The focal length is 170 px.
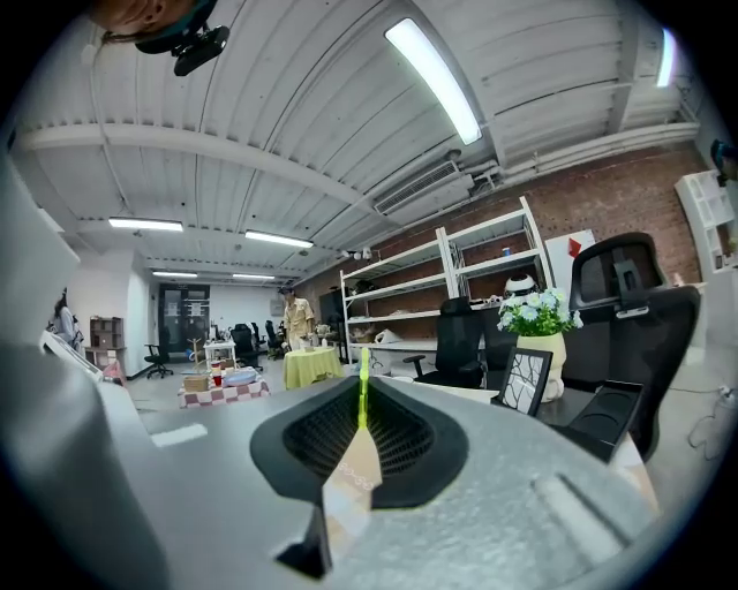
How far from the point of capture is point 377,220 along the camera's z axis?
325.6 centimetres

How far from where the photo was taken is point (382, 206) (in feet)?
8.093

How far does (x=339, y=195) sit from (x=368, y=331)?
2.122m

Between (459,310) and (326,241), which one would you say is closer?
(459,310)

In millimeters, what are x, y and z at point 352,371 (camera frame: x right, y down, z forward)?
(-223, 1266, 2602)

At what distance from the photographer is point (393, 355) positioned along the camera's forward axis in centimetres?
293.0

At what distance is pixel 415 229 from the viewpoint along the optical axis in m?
2.881

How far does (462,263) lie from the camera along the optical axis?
2.266 m

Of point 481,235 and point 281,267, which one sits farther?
point 281,267

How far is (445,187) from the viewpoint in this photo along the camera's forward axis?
1942 millimetres

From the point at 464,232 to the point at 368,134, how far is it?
1.491 meters

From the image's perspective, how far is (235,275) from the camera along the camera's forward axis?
4.345m

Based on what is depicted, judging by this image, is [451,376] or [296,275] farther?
[296,275]

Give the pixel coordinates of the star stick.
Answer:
(362,399)

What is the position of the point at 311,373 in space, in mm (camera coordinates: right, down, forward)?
(-561, 850, 1655)

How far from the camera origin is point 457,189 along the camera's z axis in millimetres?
1976

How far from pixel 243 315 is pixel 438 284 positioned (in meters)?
5.774

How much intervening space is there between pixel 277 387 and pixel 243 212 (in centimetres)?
299.8
